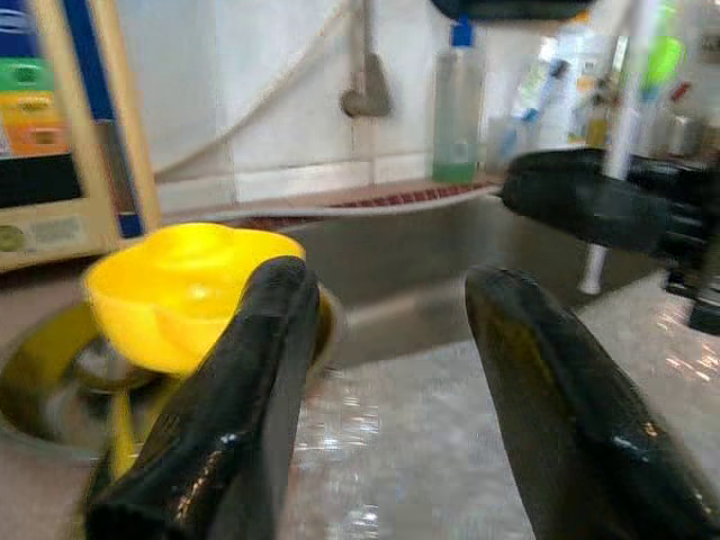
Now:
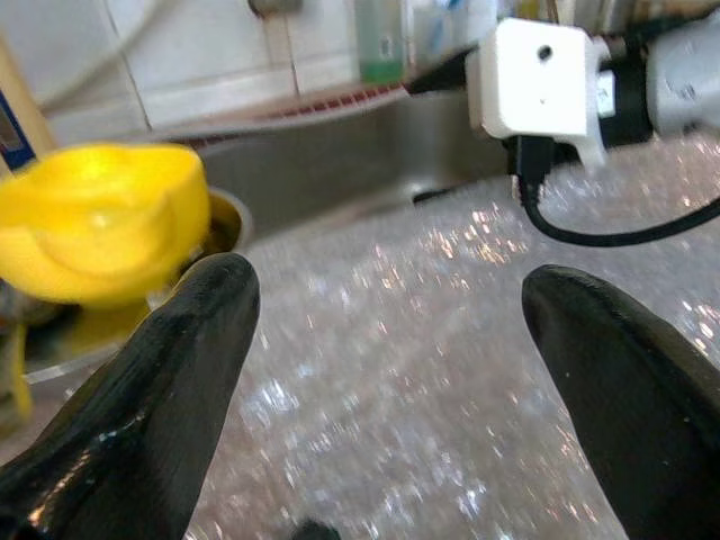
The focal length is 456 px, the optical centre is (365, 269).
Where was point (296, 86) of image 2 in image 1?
[372, 178]
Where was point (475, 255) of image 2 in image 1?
hidden
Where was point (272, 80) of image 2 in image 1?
[351, 171]
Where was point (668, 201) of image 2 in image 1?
out of view
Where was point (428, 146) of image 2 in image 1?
[493, 246]
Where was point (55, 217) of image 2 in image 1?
[159, 286]
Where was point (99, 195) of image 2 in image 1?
[199, 269]
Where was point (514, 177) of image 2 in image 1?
moved
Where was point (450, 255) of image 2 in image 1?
hidden
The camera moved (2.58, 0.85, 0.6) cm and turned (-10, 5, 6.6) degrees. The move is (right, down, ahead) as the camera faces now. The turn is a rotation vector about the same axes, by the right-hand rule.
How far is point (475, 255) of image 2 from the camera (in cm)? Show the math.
Match in image 1: hidden, so can't triangulate
Estimated depth ≈ 18.0 cm
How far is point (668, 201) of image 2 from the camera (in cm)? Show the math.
Match in image 1: out of view, so can't triangulate
Estimated depth ≈ 21.6 cm
